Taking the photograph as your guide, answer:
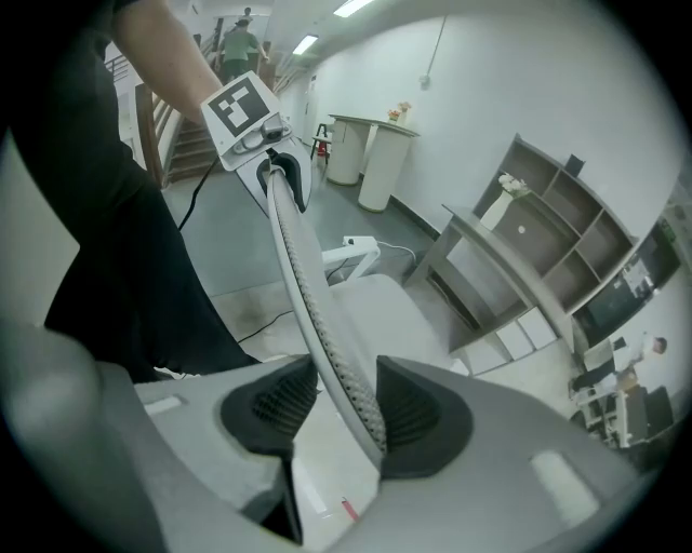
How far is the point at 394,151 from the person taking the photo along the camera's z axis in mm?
1108

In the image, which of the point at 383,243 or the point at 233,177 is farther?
the point at 233,177

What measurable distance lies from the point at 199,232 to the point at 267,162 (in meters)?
1.243

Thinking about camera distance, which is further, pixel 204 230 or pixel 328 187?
pixel 328 187

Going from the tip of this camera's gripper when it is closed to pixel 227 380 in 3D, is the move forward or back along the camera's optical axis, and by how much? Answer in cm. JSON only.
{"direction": "back", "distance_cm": 5.0}

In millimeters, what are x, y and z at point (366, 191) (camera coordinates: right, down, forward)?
(177, -800, 1431)

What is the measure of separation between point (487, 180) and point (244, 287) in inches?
67.67

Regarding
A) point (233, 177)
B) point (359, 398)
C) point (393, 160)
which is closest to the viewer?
point (359, 398)

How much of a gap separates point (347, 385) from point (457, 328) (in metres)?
1.470

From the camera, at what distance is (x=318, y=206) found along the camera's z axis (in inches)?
55.06

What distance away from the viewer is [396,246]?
3.961 feet

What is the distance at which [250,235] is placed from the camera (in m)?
1.007

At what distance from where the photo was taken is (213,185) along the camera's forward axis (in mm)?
1436

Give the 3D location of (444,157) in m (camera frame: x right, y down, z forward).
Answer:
(0.829, -1.014, 1.078)

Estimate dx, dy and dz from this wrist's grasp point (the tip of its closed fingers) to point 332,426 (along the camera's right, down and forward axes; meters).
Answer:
(-0.066, 0.692, 0.532)

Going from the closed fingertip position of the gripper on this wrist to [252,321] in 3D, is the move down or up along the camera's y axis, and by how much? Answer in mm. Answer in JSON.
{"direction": "down", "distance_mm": 224}

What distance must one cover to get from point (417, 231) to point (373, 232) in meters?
0.495

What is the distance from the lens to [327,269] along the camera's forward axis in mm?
946

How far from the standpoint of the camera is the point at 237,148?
147mm

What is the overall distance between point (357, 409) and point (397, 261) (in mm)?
1194

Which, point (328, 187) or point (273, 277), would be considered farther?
point (328, 187)

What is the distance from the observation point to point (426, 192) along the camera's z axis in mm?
1351

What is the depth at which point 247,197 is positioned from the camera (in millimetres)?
1335

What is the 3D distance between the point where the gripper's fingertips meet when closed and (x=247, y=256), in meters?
1.003

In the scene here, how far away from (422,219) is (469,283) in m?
0.755

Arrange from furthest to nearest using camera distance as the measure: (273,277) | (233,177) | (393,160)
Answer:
(233,177) → (393,160) → (273,277)

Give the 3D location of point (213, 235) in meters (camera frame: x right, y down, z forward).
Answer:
(-0.946, -0.286, 0.948)
